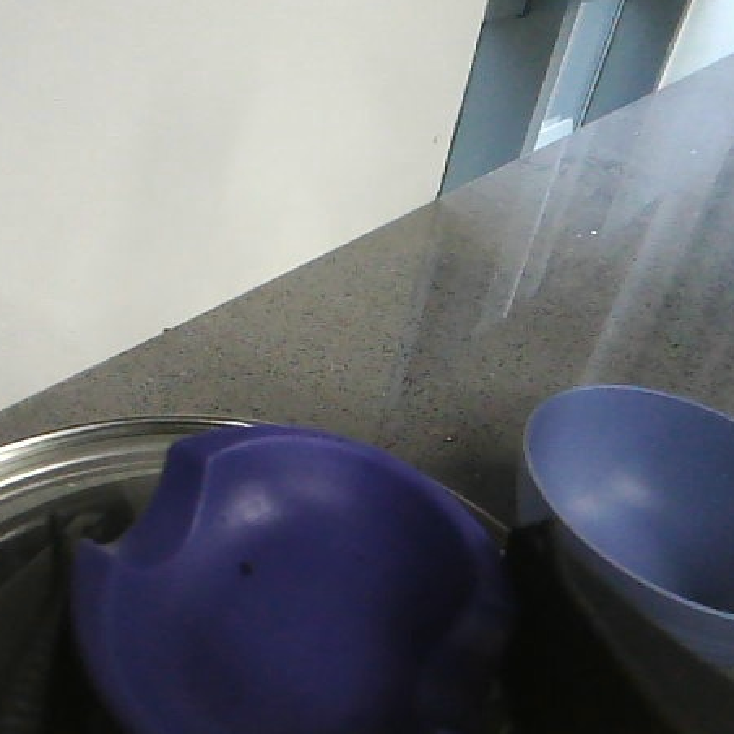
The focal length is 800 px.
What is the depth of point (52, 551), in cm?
9.8
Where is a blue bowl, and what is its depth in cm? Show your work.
Pixel: (301, 611)
Edge pixels: (73, 600), (509, 600)
Size in the image = 509 - 73 = 436 px
Real size ≈ 5.7 cm
Depth = focal length · real size / size in the image = 800 · 5.7 / 436 = 10.5 cm
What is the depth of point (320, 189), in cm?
58.6
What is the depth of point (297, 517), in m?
0.12
